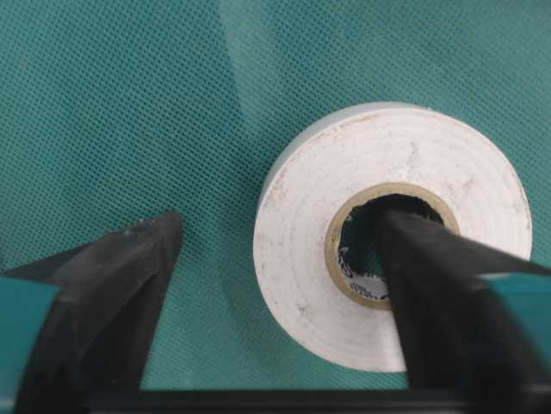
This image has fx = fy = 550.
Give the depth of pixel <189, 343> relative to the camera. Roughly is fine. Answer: 0.17 m
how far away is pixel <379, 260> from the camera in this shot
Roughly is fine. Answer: 0.15 m
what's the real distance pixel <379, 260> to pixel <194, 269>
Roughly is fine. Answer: 0.06 m
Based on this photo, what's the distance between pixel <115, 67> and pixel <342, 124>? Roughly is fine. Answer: 0.07 m
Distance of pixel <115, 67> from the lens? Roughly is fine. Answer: 0.15 m
